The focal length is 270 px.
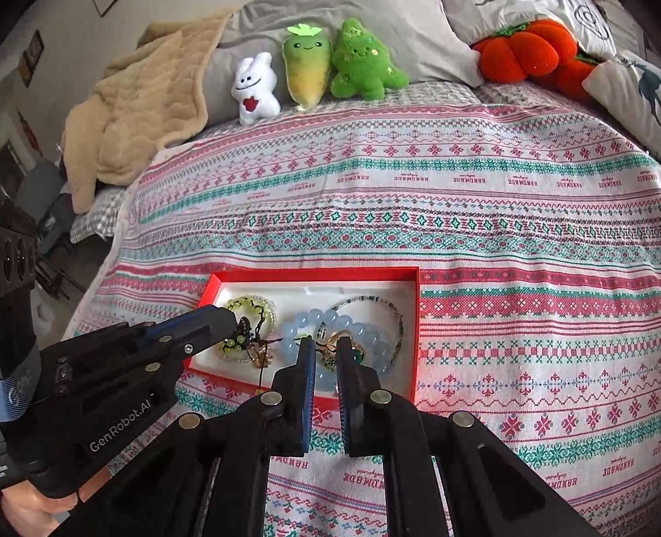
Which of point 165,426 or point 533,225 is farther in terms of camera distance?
point 533,225

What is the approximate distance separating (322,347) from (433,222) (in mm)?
173

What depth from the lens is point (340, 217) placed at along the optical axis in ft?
0.933

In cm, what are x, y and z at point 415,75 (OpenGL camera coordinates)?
(20.9, 47.7, -50.8)

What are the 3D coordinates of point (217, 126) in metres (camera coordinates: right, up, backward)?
(-0.336, 0.432, -0.674)

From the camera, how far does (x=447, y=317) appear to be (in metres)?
0.205

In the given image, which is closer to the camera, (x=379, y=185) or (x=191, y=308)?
(x=191, y=308)

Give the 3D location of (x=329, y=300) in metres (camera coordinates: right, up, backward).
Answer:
(-0.001, -0.025, -0.205)

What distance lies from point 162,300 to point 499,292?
372 mm

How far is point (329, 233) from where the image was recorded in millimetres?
273

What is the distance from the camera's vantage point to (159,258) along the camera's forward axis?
14.45 inches

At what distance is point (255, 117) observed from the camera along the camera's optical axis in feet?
1.861

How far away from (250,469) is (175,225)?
0.419 meters

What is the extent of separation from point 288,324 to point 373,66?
1.765 ft

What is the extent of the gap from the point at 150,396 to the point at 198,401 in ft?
0.555

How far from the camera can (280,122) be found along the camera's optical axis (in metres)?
0.434

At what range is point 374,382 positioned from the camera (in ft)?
0.292

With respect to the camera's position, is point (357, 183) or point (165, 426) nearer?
point (165, 426)

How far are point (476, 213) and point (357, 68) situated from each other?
1.372 feet

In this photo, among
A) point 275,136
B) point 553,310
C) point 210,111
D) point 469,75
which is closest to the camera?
point 553,310

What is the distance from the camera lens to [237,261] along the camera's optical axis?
29.7 centimetres

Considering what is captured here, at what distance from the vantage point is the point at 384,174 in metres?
0.315

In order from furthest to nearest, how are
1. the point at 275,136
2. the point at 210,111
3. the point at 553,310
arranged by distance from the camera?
the point at 210,111 → the point at 275,136 → the point at 553,310
